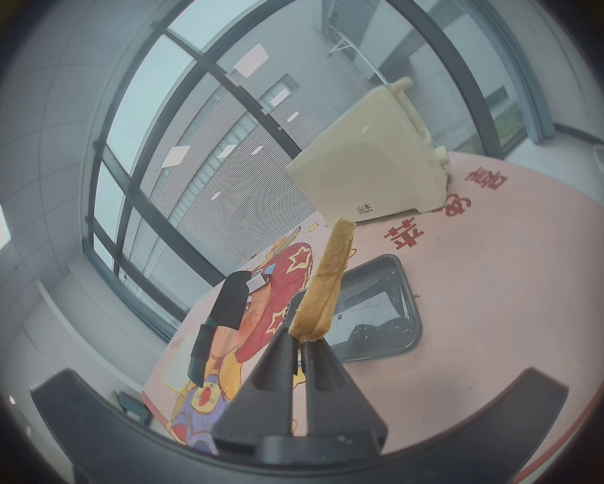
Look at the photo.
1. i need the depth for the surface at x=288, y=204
125.3 centimetres.
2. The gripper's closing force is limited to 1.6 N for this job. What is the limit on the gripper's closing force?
1.6 N
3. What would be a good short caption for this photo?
Gripper holding bread near a toaster
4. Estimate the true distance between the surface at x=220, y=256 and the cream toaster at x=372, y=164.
170.6 centimetres.
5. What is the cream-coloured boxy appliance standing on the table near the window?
A toaster
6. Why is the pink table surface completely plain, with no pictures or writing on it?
It isn't plain; it has a colourful cartoon picture and red Chinese characters on it.
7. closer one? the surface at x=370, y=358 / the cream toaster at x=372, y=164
The surface at x=370, y=358.
